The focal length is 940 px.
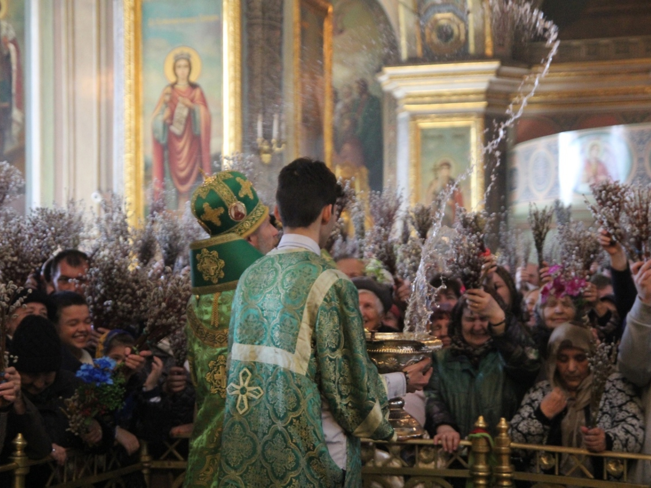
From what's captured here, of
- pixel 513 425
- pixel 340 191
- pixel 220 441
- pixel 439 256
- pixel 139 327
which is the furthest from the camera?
pixel 439 256

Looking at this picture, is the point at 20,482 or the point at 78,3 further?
the point at 78,3

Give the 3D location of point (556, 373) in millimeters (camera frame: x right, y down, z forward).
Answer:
(1061, 594, 4295)

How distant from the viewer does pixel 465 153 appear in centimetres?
996

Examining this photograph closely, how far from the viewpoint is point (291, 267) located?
2.78 metres

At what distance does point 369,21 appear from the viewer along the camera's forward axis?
34.1 feet

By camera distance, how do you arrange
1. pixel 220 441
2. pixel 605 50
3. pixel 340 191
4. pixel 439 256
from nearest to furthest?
pixel 340 191
pixel 220 441
pixel 439 256
pixel 605 50

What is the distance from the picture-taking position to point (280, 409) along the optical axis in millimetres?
2723

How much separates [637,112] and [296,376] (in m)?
8.06

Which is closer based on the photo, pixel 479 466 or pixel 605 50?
pixel 479 466

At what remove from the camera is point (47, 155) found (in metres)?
10.7

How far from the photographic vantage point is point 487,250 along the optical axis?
4.79 metres

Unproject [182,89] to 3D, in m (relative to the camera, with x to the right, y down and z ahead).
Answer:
(-1.60, -1.72, 10.45)

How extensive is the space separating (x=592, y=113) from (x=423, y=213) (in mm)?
3474

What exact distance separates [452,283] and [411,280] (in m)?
0.65

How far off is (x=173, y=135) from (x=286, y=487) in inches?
319

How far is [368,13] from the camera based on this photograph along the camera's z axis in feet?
34.1

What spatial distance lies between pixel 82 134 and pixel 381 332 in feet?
27.4

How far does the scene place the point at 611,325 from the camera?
208 inches

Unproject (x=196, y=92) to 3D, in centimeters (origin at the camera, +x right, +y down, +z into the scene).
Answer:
(-143, -169, 1041)

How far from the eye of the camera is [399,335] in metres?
3.11

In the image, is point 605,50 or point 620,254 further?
point 605,50

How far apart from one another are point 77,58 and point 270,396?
29.2 ft
